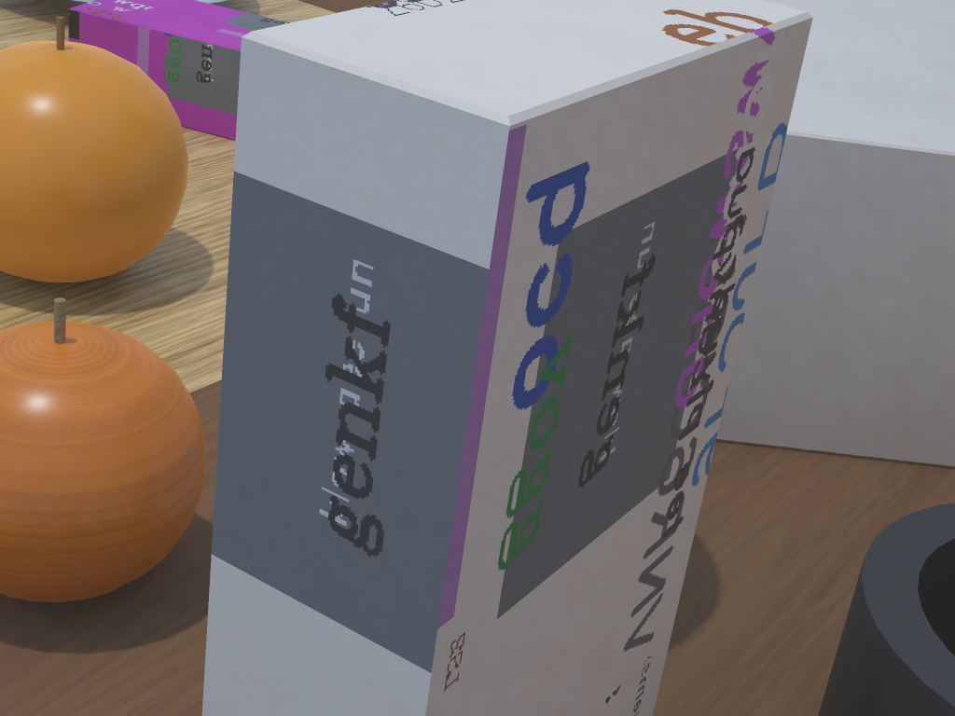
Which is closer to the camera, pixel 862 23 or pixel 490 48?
pixel 490 48

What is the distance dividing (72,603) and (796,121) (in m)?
0.235

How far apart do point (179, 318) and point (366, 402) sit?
0.309 metres

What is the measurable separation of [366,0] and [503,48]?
2.369ft

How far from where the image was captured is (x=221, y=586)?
22.0 cm

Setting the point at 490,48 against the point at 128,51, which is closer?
the point at 490,48

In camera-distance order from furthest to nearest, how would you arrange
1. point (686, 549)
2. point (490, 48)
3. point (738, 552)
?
1. point (738, 552)
2. point (686, 549)
3. point (490, 48)

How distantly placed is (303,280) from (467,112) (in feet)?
0.116

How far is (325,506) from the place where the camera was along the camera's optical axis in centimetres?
20.2

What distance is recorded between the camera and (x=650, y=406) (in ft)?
0.771

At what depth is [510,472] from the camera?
0.200 m

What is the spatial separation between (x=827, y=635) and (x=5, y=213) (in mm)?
270

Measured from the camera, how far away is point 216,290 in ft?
1.677

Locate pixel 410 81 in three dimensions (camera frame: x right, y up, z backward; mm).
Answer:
(-8, 32, -174)

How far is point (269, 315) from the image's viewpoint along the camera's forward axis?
0.646 feet

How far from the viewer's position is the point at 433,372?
0.184 m

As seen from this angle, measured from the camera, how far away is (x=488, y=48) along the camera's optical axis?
0.628ft

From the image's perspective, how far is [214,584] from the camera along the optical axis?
22.1cm

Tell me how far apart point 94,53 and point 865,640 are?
0.307 m

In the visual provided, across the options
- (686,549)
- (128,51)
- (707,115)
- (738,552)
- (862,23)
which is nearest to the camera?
(707,115)

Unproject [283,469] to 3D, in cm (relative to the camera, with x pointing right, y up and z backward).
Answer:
(-2.6, -1.5, -20.5)

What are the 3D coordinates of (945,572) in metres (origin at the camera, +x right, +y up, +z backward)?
(0.105, -0.048, -0.340)
